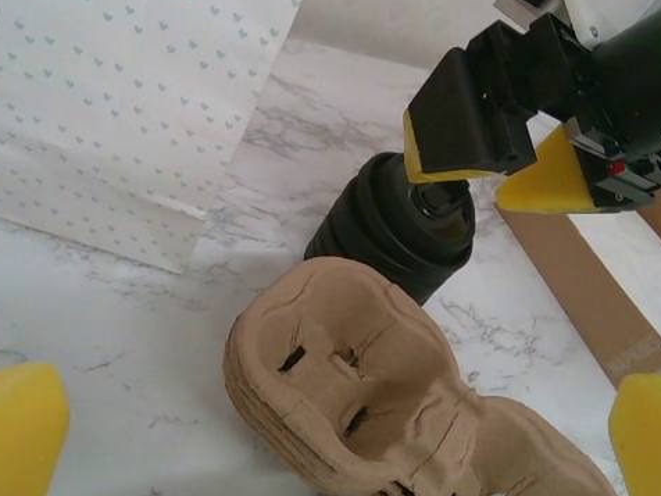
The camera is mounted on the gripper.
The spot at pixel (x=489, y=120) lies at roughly 23.4 centimeters from the camera.
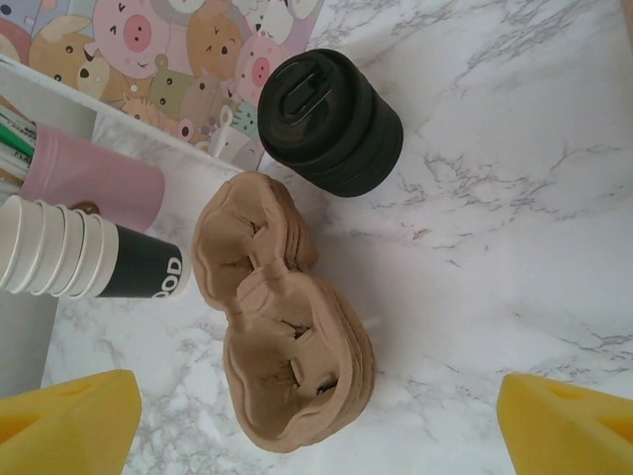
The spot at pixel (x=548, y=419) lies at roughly 7.5 centimeters from the camera.
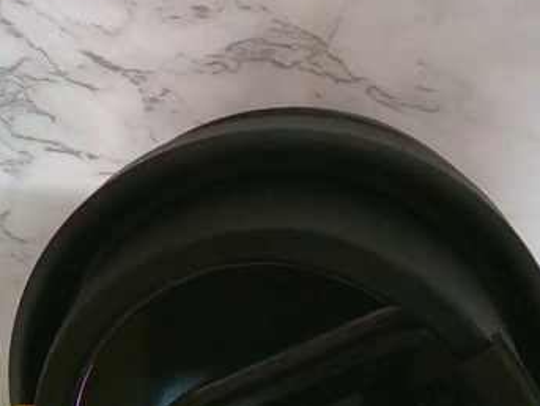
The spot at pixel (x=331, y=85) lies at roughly 16.9 centimeters from the camera.
